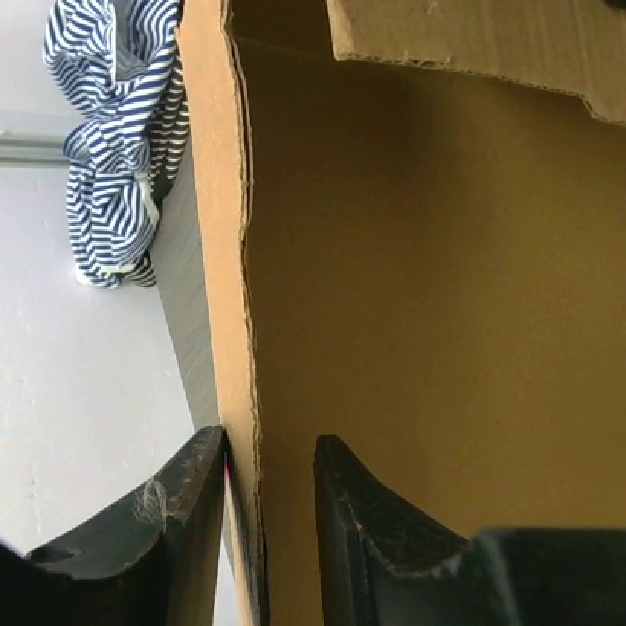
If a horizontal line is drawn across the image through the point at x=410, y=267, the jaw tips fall below it.
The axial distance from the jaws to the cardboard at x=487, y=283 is 4.8 cm.
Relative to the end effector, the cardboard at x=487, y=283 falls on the right.
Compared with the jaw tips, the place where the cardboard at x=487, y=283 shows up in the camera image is higher.
